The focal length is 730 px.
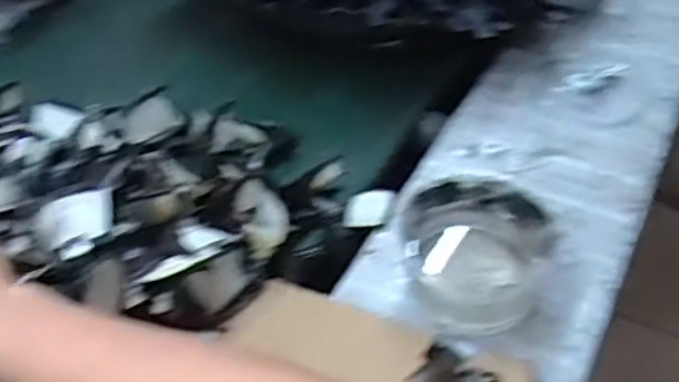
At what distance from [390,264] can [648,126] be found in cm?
31.1

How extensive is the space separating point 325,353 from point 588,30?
1.763 feet

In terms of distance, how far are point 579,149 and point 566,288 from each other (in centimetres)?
17.1

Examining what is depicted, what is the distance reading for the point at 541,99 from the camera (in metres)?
0.753

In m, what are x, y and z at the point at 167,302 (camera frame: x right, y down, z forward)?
(-0.120, 0.078, 0.508)

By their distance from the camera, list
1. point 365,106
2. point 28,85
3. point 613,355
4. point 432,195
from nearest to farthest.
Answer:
point 432,195 < point 365,106 < point 28,85 < point 613,355

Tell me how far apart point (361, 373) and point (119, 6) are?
28.18 inches

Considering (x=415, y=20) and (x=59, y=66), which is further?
(x=59, y=66)

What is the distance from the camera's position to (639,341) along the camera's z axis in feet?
4.689

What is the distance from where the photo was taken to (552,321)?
1.825ft

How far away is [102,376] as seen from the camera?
32.5 cm

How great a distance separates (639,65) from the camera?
0.789 m

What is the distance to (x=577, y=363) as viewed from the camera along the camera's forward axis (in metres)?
0.525

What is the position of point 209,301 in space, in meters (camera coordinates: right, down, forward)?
(-0.098, 0.083, 0.548)

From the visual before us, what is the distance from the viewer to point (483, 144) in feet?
2.322

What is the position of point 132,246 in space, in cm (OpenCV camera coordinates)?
(-15.1, 4.1, 53.3)

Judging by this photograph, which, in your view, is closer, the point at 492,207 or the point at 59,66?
the point at 492,207

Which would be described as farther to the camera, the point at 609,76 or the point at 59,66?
the point at 59,66

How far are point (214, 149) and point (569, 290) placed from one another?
34.3 centimetres

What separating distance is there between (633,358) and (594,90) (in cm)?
85.1

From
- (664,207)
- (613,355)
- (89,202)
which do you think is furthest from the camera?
(664,207)

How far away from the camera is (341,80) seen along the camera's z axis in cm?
83.3

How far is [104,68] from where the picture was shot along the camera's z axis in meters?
1.042
